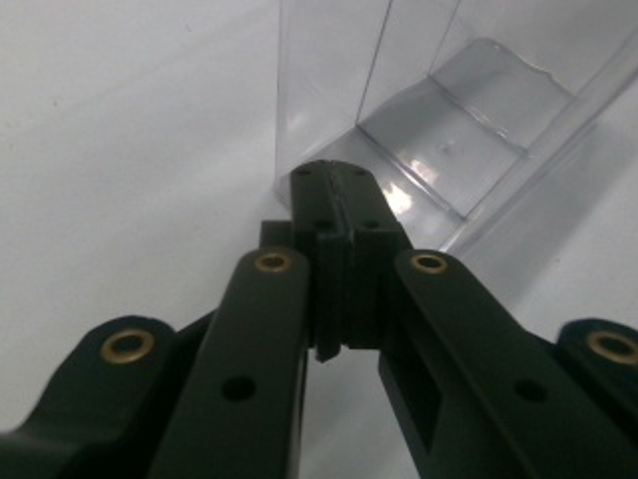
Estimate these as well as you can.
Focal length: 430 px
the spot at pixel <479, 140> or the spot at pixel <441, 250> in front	The spot at pixel <441, 250>.
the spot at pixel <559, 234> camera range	15 cm.
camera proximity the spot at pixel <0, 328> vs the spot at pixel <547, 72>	The spot at pixel <0, 328>.
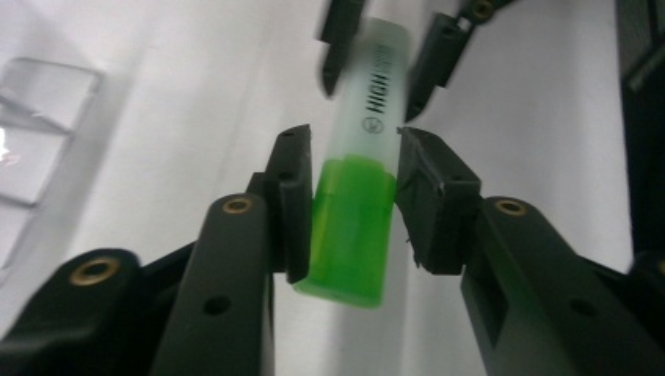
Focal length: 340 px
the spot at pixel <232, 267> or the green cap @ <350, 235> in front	The spot at pixel <232, 267>.
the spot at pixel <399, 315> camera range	15 cm.
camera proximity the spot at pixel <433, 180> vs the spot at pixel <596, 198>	The spot at pixel <433, 180>.
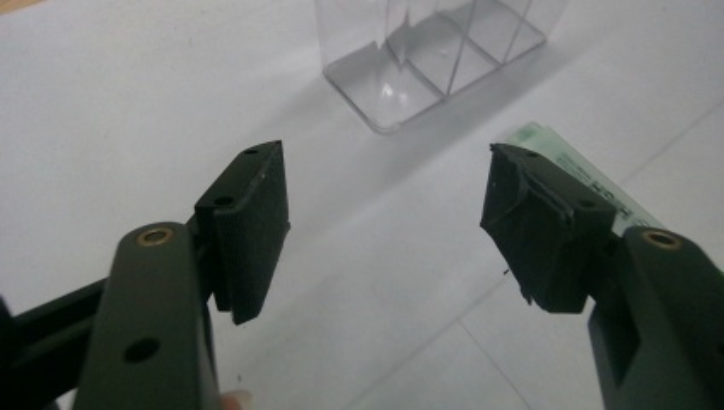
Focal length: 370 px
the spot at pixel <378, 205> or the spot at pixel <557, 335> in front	The spot at pixel <557, 335>.
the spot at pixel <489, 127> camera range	19 cm.
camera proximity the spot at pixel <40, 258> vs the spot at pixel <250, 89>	The spot at pixel <40, 258>.
